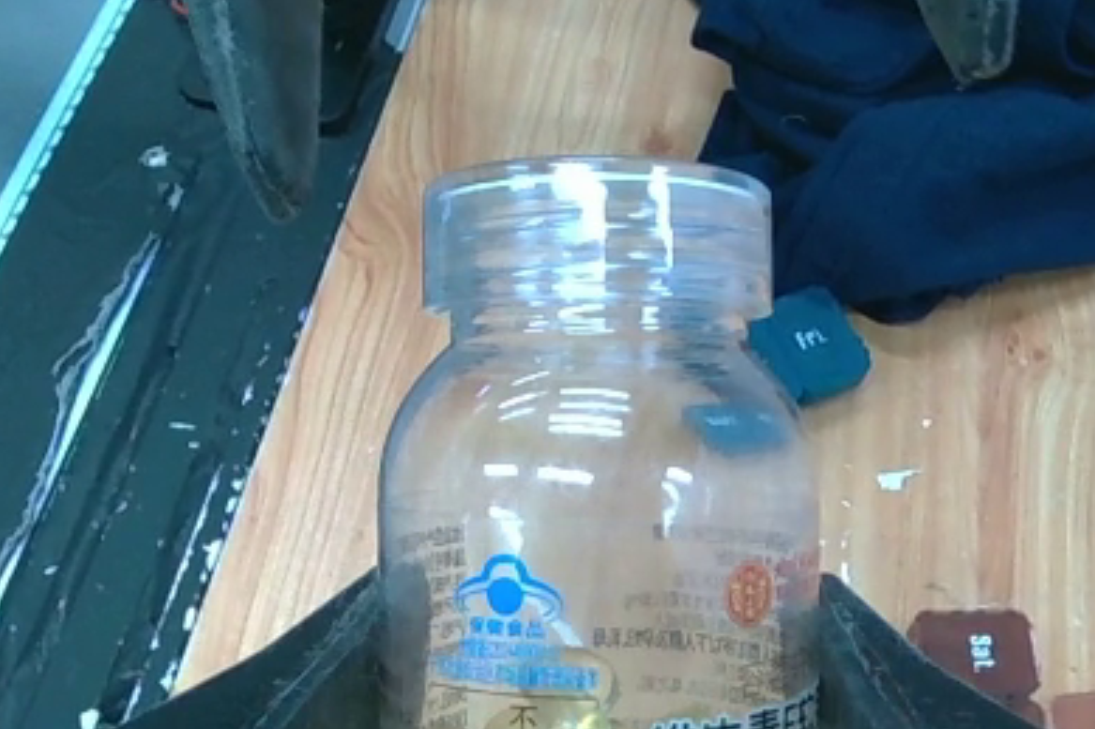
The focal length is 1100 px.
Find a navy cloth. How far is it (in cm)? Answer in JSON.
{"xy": [927, 189], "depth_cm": 38.8}
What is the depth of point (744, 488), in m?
0.107
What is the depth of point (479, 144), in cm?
45.2
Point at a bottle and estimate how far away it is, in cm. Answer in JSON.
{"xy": [600, 485], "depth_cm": 10.3}
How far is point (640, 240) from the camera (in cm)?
10.6
